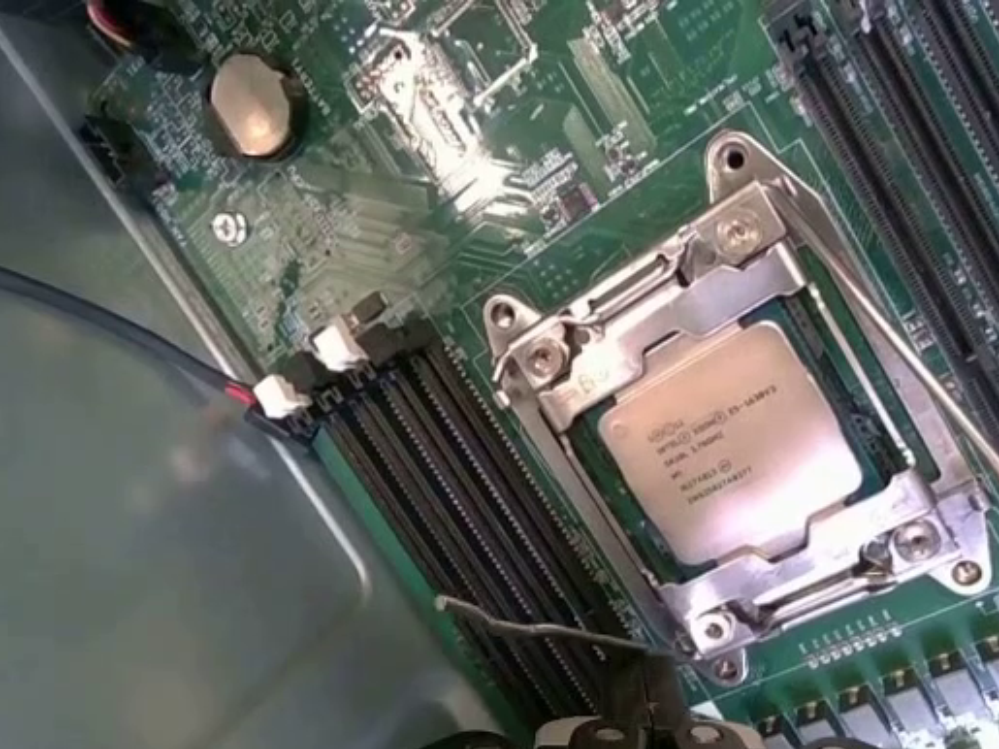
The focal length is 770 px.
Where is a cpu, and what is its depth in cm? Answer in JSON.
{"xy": [712, 453], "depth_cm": 15.4}
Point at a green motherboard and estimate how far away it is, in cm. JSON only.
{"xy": [447, 175], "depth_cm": 16.0}
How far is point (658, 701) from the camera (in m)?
0.13
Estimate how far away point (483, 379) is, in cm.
17.2
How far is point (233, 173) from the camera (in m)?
0.17
